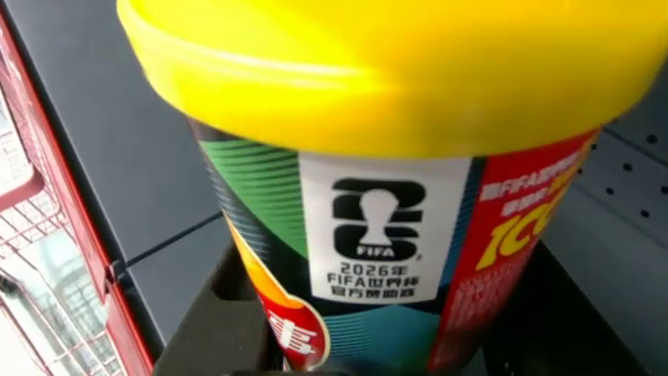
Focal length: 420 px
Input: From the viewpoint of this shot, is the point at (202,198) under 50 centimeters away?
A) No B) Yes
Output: B
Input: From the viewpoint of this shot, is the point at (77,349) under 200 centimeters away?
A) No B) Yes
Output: B
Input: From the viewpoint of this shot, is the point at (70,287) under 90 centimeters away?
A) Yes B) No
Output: B
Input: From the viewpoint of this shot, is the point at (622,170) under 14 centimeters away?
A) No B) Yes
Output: A
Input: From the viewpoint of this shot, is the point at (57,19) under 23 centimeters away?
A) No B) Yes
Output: A
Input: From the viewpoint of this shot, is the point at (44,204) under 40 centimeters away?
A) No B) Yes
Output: A
